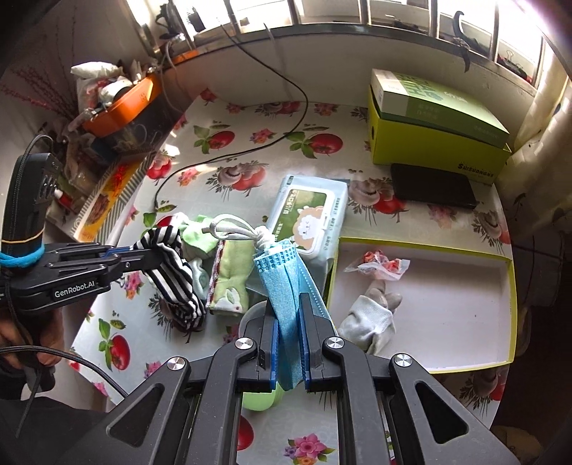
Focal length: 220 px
Query: Who's farther from the camera here, the spot at (323, 196) or the spot at (153, 106)?
Result: The spot at (153, 106)
Query: Work out how far the spot at (178, 310) is from the camera's viewpoint. (Unit: cm)
Result: 27.0 cm
Query: Where along the depth axis is the spot at (190, 183), counting from the camera? (Unit: cm)
Result: 41.7 cm
Query: the depth at the spot at (209, 113)? (Unit: cm)
Result: 48.7 cm
Query: How far apart, point to point, are the spot at (285, 339) and the spot at (178, 310)? (Unit: cm)
Result: 22.8 cm
